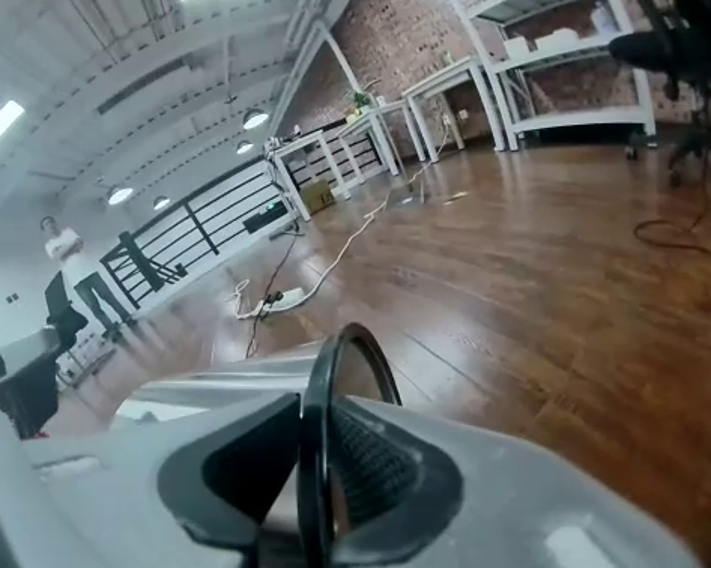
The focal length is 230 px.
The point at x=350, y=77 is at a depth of 263.4 cm.
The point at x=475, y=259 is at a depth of 57.9 cm.
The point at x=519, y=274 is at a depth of 46.6 cm.
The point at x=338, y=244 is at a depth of 112.9 cm.
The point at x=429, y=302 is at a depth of 51.7 cm.
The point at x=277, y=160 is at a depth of 187.8 cm.
